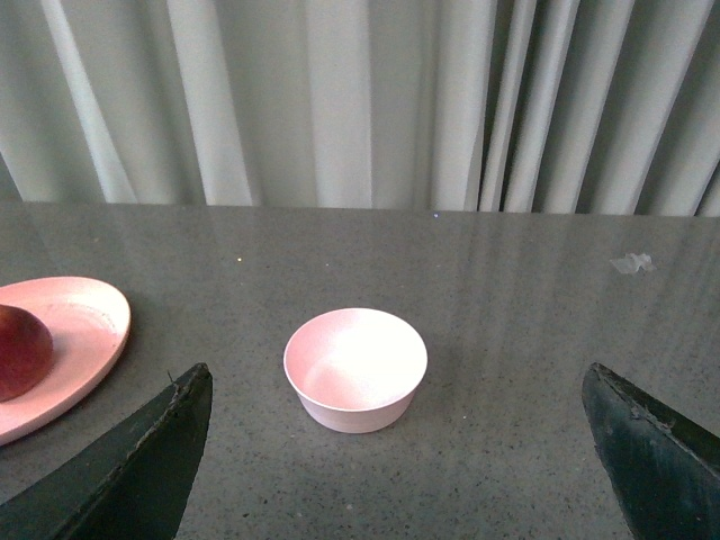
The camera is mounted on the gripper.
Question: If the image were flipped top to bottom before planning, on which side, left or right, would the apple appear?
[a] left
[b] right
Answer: a

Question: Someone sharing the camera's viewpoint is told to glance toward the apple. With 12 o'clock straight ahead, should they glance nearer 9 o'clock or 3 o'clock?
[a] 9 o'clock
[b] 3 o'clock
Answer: a

